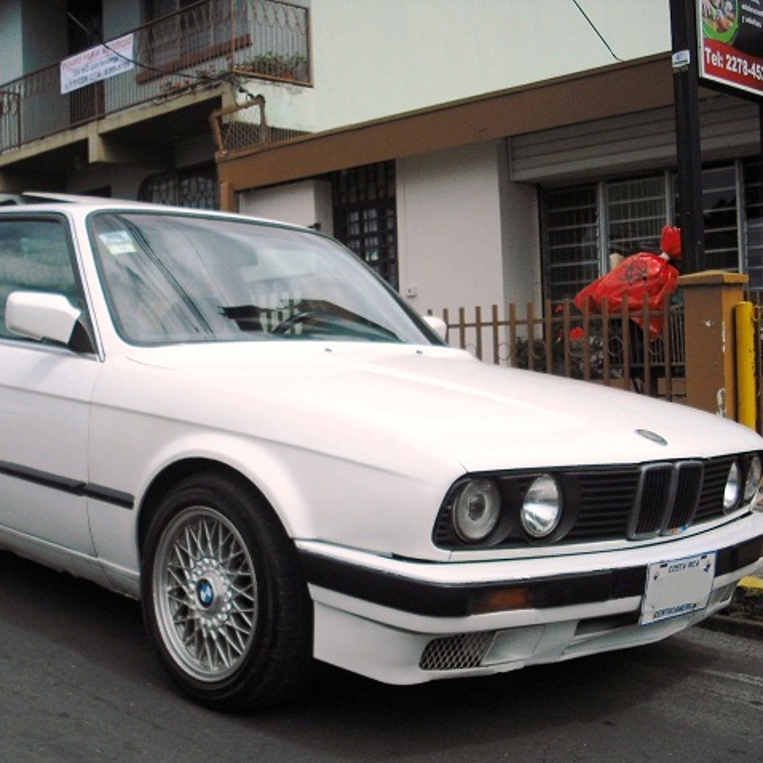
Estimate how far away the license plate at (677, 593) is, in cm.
287.6
